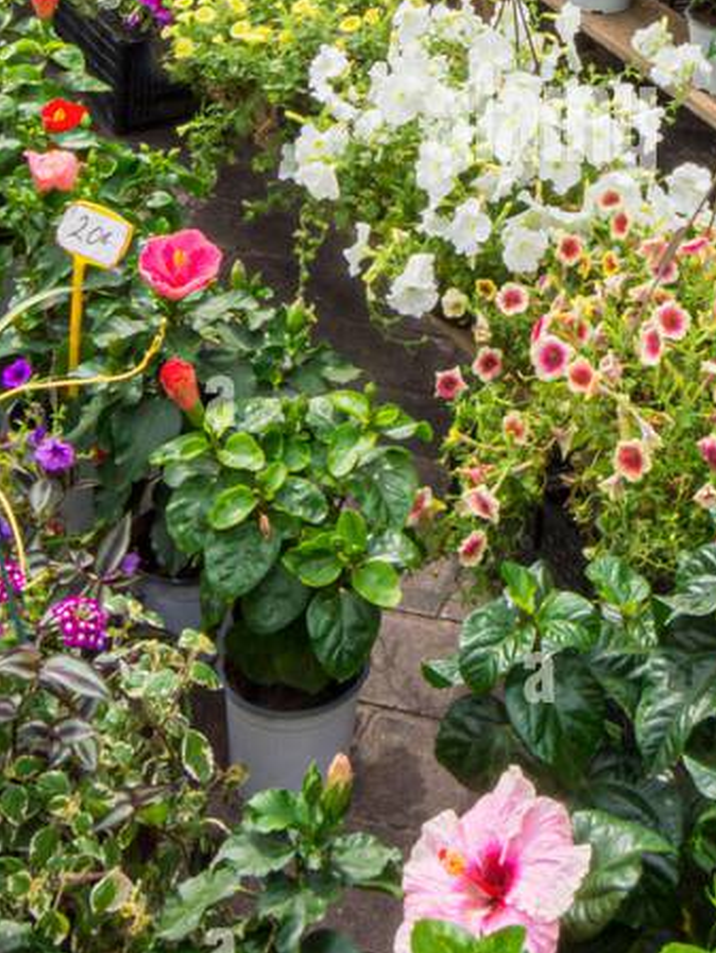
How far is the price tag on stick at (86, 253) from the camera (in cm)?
265.0
